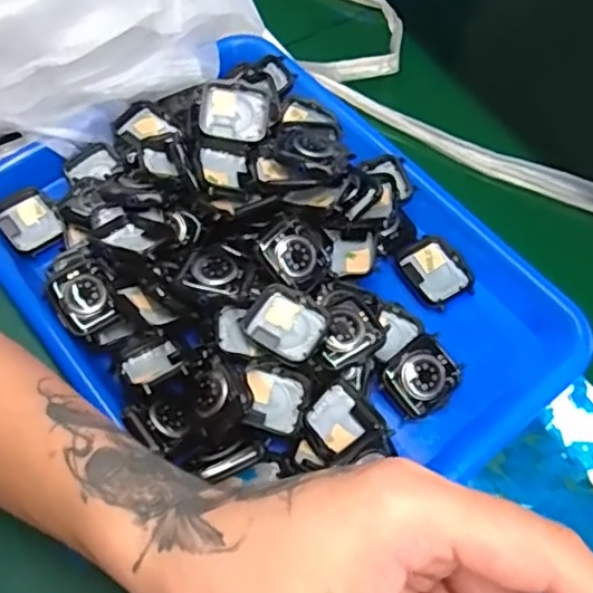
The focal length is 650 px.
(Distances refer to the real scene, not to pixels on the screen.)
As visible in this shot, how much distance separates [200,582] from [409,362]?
20.9cm

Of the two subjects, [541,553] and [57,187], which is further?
[57,187]

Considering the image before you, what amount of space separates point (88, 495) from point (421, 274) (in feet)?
0.854

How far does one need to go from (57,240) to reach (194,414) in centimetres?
15.6

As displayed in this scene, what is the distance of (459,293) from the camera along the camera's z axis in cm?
40.7

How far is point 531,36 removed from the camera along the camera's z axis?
1.411 m

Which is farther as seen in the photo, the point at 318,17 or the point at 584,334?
the point at 318,17

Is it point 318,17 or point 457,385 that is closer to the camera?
point 457,385

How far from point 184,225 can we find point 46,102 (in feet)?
0.418

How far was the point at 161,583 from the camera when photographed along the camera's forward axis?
19.5 cm

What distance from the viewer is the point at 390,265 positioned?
0.417 m

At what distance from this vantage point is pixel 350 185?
393 millimetres

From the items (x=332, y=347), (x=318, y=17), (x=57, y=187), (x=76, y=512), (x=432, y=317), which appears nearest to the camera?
(x=76, y=512)

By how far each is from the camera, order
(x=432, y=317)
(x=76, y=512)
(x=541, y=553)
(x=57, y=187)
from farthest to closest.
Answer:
(x=57, y=187) → (x=432, y=317) → (x=76, y=512) → (x=541, y=553)

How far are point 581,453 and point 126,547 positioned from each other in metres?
0.274

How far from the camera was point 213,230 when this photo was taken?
1.322 ft

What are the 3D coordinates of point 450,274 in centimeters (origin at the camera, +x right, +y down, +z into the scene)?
(9.7, -1.5, 41.5)

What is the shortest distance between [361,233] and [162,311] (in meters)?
0.131

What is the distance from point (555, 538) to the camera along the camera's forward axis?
0.558 ft

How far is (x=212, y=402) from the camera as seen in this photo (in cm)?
34.6

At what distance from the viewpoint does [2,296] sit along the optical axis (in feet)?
1.399

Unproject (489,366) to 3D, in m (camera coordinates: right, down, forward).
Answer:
(0.113, 0.041, 0.388)

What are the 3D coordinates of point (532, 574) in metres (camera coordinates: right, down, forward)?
(0.059, 0.069, 0.168)
